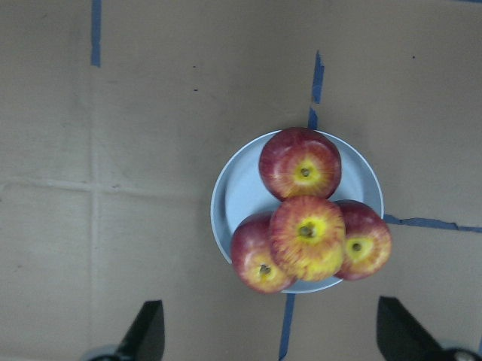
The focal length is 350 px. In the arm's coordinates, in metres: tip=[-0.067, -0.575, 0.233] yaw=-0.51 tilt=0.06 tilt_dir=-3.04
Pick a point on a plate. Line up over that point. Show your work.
Plate: at (242, 195)
Where the gripper would land: (264, 216)
Offset right in the picture ≈ -0.024 m
Offset up in the picture ≈ 0.013 m
Picture right, in the arm's axes = (cos(yaw), sin(yaw)) = (cos(-0.51), sin(-0.51)) = (0.873, -0.488)
Picture up, in the arm's axes = (-sin(yaw), cos(yaw)) = (0.488, 0.873)
Move = offset right × picture right + offset up × picture up = -0.024 × (0.873, -0.488) + 0.013 × (0.488, 0.873) = (-0.015, 0.023) m
New position = tip + move = (-0.067, -0.575) + (-0.015, 0.023) = (-0.082, -0.552) m
Distance to move = √((-0.015)² + 0.023²) = 0.027 m
Lined up before the move (within 0.02 m)? 0.027 ≥ 0.02, so no
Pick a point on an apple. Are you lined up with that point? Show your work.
Apple: at (300, 162)
Where the gripper would land: (264, 216)
Offset right in the picture ≈ 0.031 m
Offset up in the picture ≈ 0.055 m
Picture right, in the arm's axes = (cos(yaw), sin(yaw)) = (cos(-0.51), sin(-0.51)) = (0.873, -0.488)
Picture up, in the arm's axes = (-sin(yaw), cos(yaw)) = (0.488, 0.873)
Move = offset right × picture right + offset up × picture up = 0.031 × (0.873, -0.488) + 0.055 × (0.488, 0.873) = (0.054, 0.033) m
New position = tip + move = (-0.067, -0.575) + (0.054, 0.033) = (-0.013, -0.542) m
Distance to move = √(0.054² + 0.033²) = 0.063 m
Lined up (within 0.02 m)? 0.063 ≥ 0.02, so no
